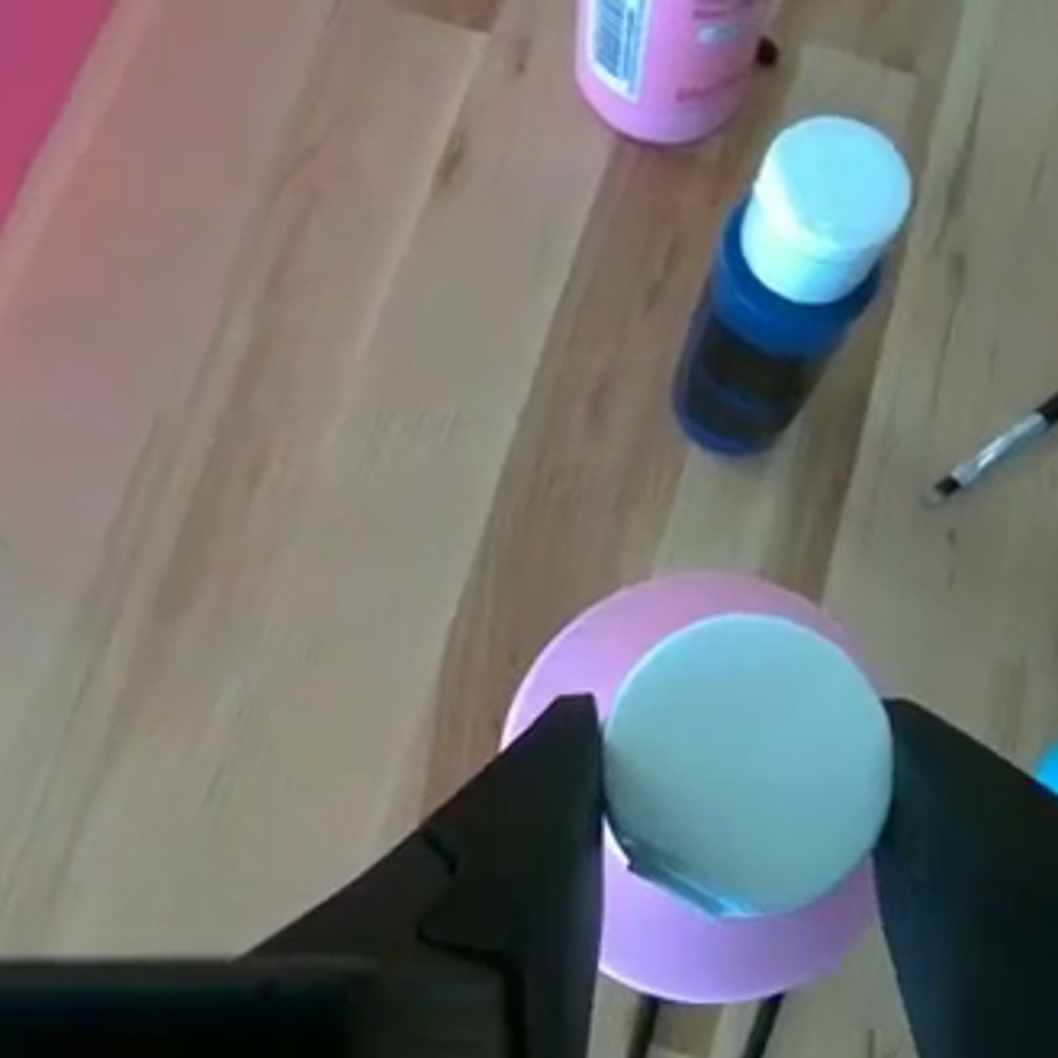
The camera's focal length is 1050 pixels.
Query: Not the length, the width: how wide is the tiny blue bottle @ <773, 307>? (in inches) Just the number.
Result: 1.2
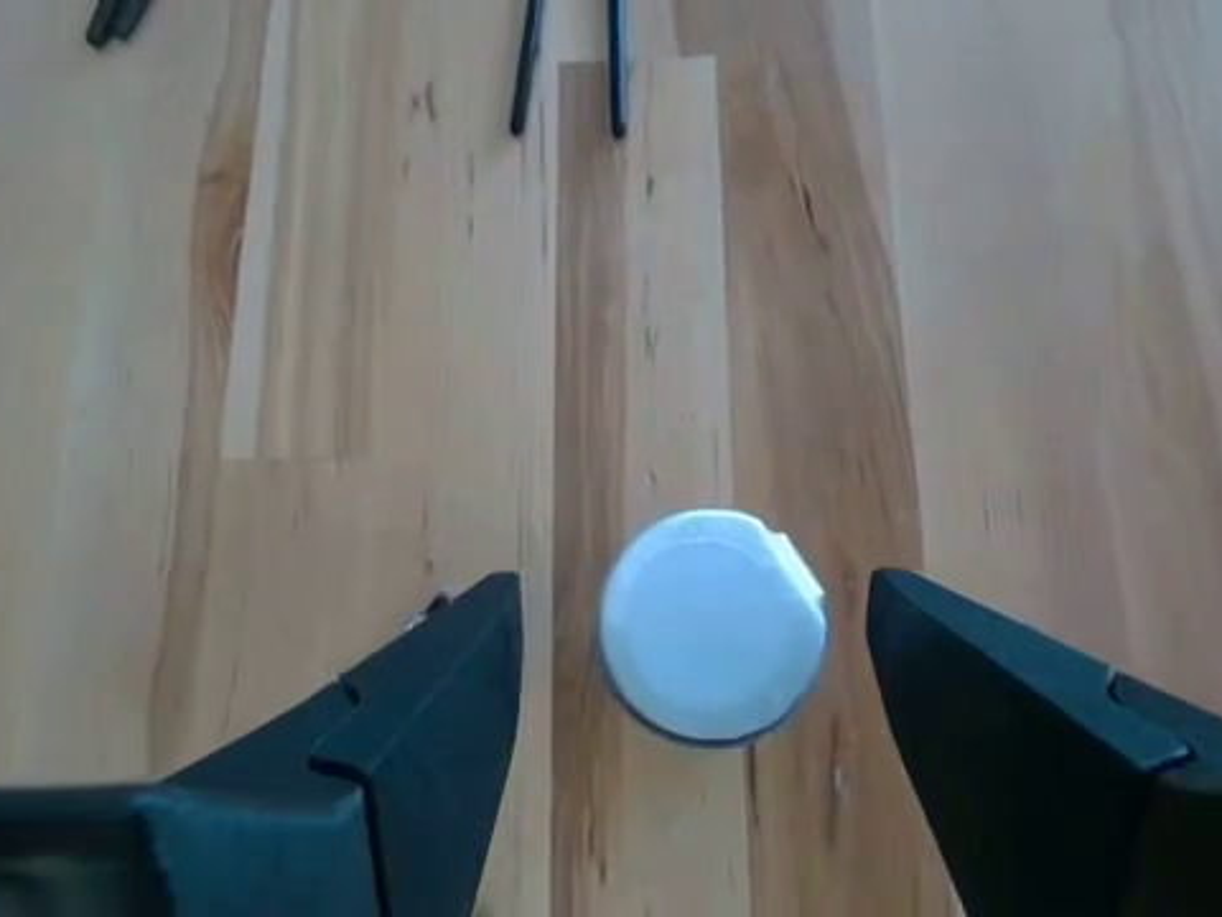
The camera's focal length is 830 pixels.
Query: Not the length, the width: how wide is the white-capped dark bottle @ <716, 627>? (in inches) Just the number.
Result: 1.0
